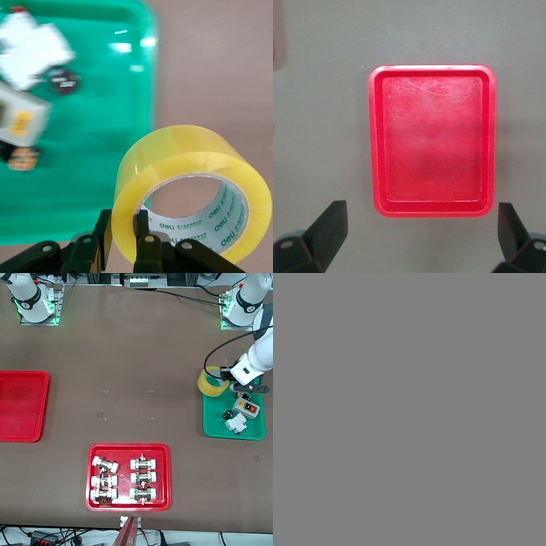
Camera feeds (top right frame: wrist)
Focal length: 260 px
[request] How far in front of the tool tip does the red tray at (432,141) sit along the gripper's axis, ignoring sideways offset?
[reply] about 411 mm
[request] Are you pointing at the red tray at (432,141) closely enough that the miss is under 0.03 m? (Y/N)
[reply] N
